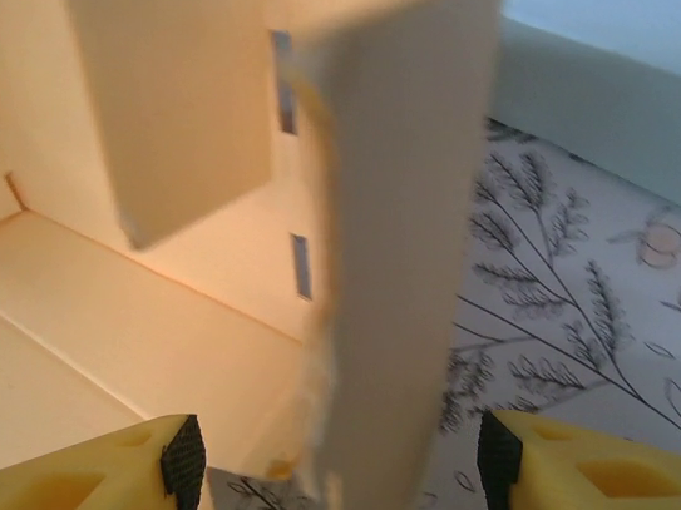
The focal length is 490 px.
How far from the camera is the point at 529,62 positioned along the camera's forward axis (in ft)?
0.435

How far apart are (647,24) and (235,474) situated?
0.156 m

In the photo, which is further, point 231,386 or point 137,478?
point 231,386

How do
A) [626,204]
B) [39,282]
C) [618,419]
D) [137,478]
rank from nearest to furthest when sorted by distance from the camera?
1. [137,478]
2. [618,419]
3. [626,204]
4. [39,282]

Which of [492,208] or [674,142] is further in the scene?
[492,208]

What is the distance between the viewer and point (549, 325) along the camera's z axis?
0.134 meters

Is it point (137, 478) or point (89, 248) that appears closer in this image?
point (137, 478)

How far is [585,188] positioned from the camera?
146 millimetres

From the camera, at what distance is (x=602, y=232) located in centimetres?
14.0

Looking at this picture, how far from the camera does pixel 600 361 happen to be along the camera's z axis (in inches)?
5.01

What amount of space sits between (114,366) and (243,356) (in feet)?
0.133

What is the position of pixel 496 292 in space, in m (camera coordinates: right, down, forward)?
(0.045, 0.011, 0.141)

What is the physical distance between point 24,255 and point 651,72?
0.202m

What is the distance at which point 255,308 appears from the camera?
5.67 inches

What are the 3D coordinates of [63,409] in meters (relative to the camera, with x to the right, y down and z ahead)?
(-0.081, 0.045, 0.142)

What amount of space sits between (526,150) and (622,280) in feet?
0.162

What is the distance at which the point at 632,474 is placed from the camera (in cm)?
7.1

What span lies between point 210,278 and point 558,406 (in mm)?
103

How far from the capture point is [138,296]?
0.521ft

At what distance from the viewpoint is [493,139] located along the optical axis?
160 millimetres

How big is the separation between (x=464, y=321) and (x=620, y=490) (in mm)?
69

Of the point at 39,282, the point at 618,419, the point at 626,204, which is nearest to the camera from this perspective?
the point at 618,419

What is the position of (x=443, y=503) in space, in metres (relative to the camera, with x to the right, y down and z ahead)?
(0.026, 0.062, 0.123)
